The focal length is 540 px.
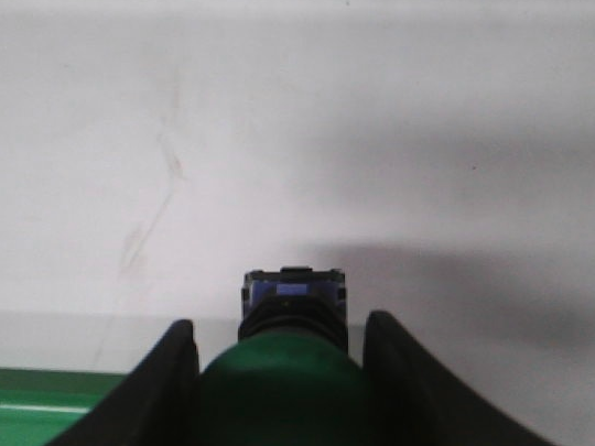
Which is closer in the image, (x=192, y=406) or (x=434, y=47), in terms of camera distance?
(x=192, y=406)

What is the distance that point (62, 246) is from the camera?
22.7 cm

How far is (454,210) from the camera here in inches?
8.67

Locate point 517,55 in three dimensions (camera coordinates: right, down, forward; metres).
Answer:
(0.086, -0.066, 0.216)

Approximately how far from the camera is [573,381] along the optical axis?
0.223m

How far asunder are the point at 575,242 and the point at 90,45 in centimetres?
21.1

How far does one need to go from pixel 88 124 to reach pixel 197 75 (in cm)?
5.1

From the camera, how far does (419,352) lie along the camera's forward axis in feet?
0.316

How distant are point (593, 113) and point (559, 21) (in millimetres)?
38

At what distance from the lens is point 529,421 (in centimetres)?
22.4

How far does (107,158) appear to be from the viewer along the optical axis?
0.739 feet

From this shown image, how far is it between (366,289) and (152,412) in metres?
0.152

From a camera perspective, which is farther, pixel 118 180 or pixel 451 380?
pixel 118 180

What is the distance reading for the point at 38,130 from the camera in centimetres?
22.6

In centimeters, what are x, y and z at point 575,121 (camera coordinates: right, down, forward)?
(10.8, -4.0, 21.7)

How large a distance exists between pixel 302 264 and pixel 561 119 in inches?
4.58

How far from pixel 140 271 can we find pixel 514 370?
0.157 meters

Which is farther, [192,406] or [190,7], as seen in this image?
[190,7]

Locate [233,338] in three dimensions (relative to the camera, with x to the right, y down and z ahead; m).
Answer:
(-0.027, 0.048, 0.227)

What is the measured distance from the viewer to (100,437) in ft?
0.235

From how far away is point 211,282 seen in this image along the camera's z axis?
0.226 metres
